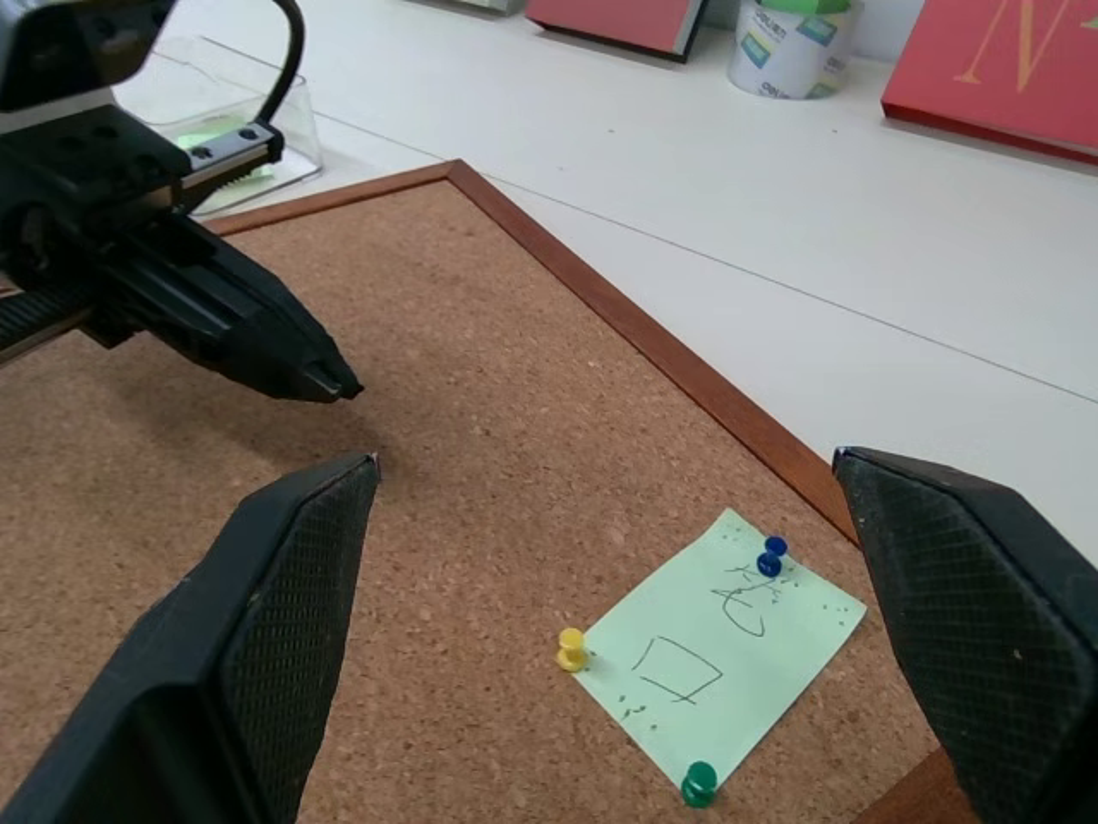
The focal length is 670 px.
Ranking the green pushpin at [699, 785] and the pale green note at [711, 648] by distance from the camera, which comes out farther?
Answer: the pale green note
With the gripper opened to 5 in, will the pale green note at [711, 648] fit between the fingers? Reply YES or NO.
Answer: YES
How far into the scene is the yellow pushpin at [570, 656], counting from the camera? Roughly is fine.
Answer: around 18 cm
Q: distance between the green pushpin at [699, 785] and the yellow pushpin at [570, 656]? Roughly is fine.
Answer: around 4 cm
